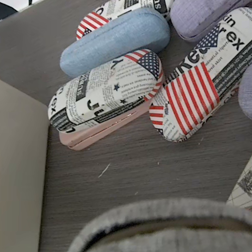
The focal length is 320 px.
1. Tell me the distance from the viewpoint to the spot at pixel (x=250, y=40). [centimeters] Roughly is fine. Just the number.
30
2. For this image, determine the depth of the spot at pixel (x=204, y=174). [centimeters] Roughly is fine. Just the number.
33
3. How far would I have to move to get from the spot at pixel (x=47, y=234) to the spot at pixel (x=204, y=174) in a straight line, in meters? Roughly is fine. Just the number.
0.25
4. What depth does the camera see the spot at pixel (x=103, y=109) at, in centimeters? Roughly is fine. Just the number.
36
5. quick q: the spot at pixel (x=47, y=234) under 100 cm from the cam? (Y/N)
Y.
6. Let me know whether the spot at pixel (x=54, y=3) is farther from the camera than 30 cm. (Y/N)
Y.
